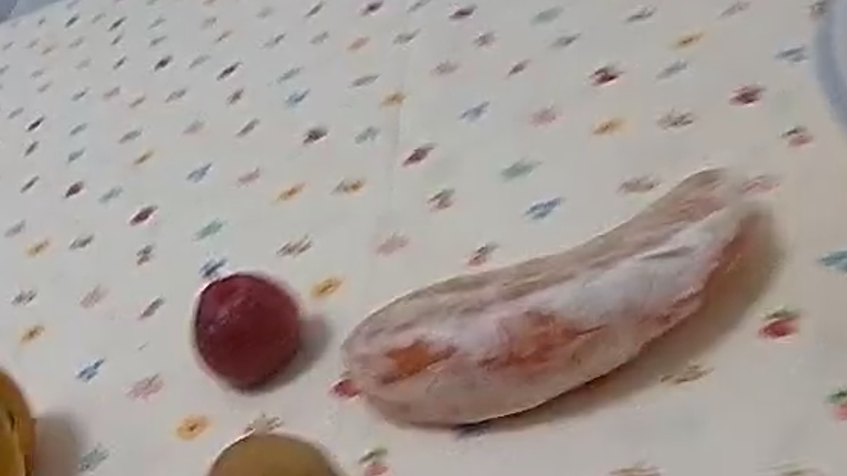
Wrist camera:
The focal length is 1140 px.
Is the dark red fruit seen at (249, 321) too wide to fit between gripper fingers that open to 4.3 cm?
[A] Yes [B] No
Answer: [B] No
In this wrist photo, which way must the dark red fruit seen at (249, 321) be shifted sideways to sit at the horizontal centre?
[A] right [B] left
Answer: [A] right
